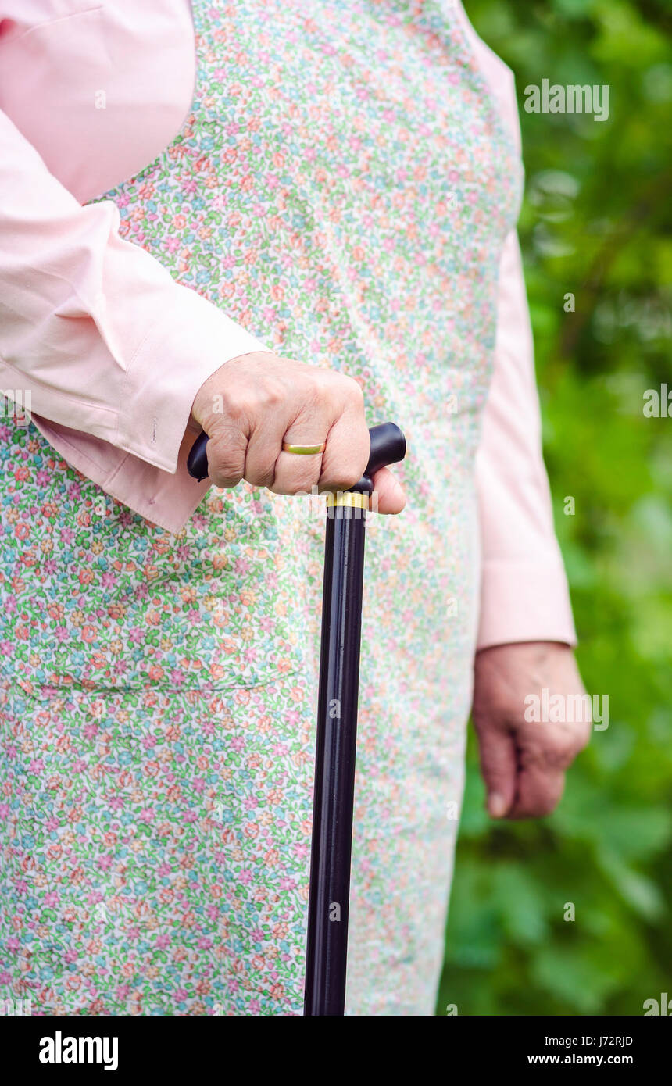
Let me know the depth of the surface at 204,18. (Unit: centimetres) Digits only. 109.0
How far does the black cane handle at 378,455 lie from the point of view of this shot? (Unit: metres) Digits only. 1.023
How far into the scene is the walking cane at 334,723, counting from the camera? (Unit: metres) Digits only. 0.985
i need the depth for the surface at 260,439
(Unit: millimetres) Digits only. 972
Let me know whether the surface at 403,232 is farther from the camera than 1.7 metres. no
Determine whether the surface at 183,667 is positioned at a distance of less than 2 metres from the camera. yes
